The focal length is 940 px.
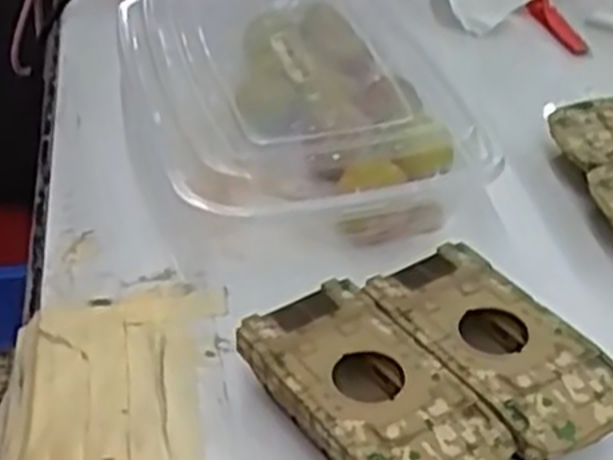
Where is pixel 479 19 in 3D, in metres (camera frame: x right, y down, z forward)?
(0.103, -0.125, 0.577)

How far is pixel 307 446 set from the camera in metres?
0.32

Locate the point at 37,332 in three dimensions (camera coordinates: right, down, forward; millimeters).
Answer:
(-106, 41, 367)

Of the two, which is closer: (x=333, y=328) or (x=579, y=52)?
(x=333, y=328)

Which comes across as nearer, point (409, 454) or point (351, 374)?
point (409, 454)

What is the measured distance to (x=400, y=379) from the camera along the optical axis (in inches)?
12.59

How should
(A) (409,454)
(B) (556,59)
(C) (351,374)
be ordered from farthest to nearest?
(B) (556,59), (C) (351,374), (A) (409,454)

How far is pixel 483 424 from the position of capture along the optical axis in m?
0.30

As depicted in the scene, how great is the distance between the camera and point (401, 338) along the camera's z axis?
334mm

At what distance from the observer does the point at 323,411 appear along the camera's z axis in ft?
1.01

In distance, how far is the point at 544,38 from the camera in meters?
0.57

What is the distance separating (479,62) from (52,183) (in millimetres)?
253

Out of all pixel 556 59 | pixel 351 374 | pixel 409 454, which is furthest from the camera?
pixel 556 59

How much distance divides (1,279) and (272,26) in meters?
0.35

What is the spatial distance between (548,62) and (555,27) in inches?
1.40

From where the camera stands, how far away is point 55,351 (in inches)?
14.09

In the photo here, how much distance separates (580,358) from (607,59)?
0.930 feet

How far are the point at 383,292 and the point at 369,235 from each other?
0.196ft

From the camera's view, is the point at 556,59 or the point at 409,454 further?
the point at 556,59

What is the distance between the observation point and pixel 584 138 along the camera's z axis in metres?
0.45

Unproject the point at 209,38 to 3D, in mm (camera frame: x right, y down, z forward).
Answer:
(-51, -101, 505)

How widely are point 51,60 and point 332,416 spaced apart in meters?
0.32

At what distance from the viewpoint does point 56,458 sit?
0.31 m
